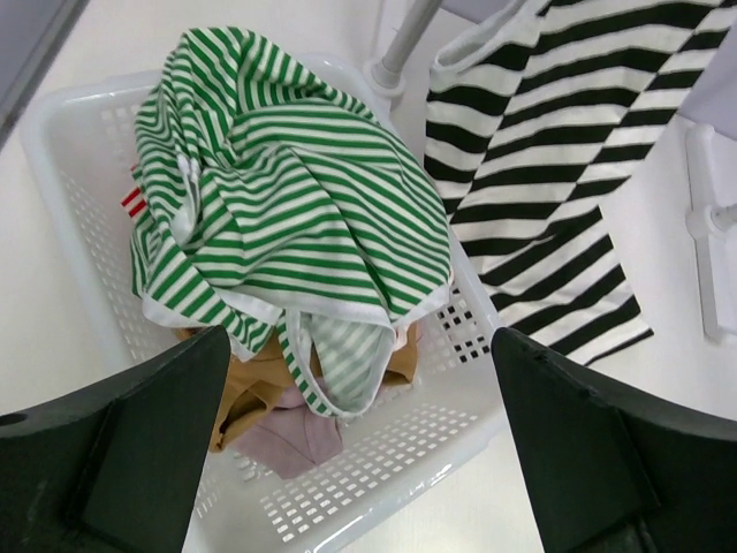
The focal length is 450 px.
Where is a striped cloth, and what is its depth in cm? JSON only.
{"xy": [290, 221], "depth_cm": 26.6}
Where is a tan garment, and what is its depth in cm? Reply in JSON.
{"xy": [257, 380], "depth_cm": 31.9}
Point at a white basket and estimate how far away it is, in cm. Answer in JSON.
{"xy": [426, 426], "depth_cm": 35.3}
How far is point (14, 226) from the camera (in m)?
0.364
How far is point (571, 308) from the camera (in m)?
0.506
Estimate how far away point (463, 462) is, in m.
0.312
